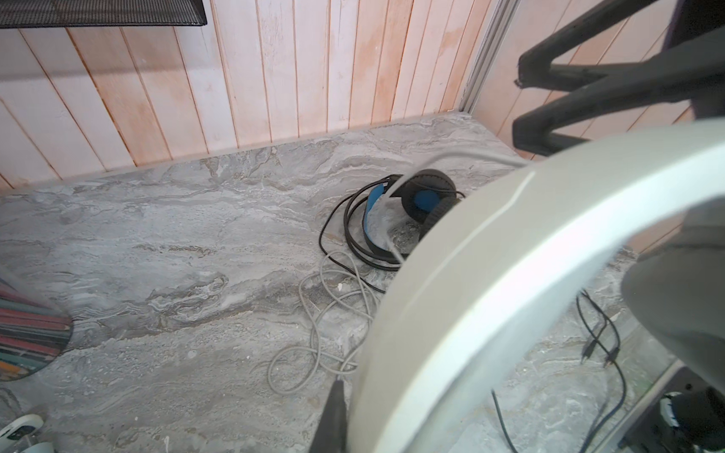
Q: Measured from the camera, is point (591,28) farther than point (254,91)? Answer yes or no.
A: No.
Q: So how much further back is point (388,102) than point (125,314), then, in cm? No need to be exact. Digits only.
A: 42
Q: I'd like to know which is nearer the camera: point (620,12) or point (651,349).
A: point (620,12)
